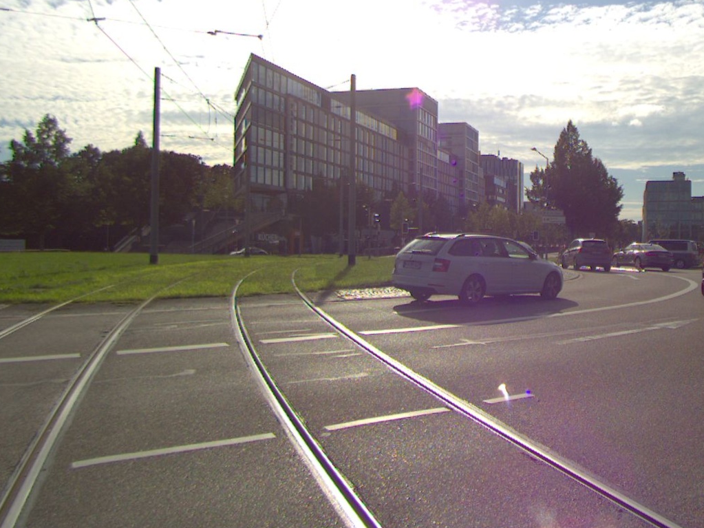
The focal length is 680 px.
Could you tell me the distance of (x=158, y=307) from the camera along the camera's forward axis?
1270cm

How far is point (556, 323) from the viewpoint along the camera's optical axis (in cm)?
1021

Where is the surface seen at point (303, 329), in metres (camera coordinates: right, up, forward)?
(-0.64, -0.88, 9.93)

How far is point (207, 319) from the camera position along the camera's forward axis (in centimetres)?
1119

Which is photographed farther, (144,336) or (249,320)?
(249,320)

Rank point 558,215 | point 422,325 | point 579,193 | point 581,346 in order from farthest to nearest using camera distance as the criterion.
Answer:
point 579,193, point 558,215, point 422,325, point 581,346

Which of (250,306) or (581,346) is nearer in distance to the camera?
(581,346)

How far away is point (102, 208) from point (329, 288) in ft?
211

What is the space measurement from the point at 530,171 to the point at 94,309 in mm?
67054

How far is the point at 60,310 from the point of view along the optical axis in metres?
12.5

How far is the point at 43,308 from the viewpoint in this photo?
504 inches

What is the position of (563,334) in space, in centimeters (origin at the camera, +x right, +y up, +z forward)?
(307, -99, 952)

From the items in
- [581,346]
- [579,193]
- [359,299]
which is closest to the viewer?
[581,346]

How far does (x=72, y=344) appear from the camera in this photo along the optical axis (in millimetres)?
9054

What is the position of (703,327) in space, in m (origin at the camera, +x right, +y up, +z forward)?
(5.48, -0.98, 9.90)

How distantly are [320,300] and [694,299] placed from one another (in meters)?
8.14

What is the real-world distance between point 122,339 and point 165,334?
570 millimetres

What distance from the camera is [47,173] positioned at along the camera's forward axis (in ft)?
222

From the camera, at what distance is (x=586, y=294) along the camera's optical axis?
15.0 meters

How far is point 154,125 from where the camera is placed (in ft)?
106

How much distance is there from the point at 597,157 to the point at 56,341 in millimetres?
70599

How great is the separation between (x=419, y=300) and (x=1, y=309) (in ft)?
23.5

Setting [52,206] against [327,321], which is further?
[52,206]
